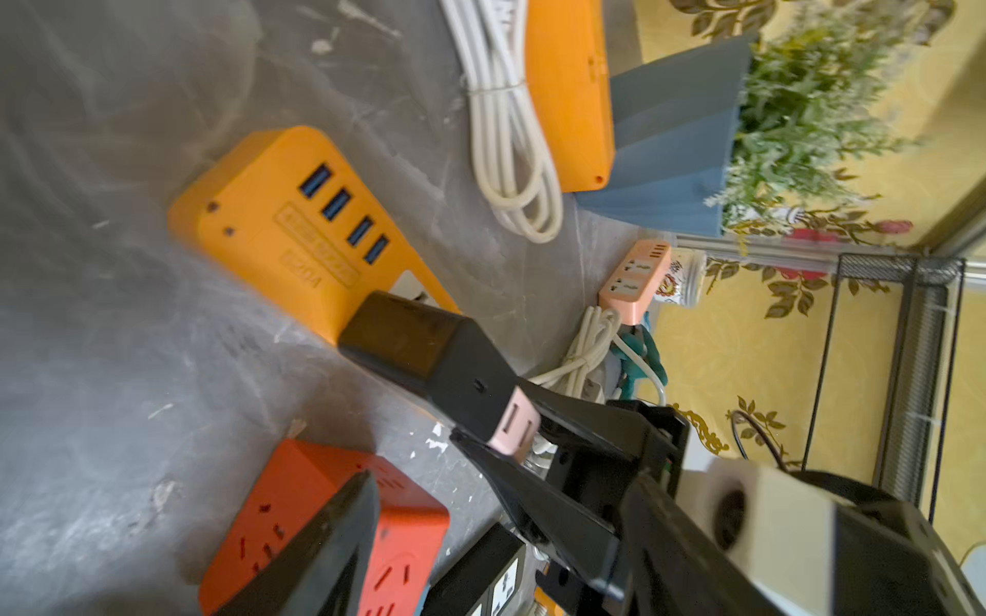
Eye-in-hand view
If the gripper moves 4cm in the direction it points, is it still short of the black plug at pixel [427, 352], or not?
No
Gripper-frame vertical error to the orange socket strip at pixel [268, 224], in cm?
Up by 6cm
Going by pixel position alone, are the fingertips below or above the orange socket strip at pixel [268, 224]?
Below
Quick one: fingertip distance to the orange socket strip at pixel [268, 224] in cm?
10cm
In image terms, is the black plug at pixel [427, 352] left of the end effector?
Yes
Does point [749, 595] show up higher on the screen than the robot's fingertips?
No
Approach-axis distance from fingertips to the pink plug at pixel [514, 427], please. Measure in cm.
5cm
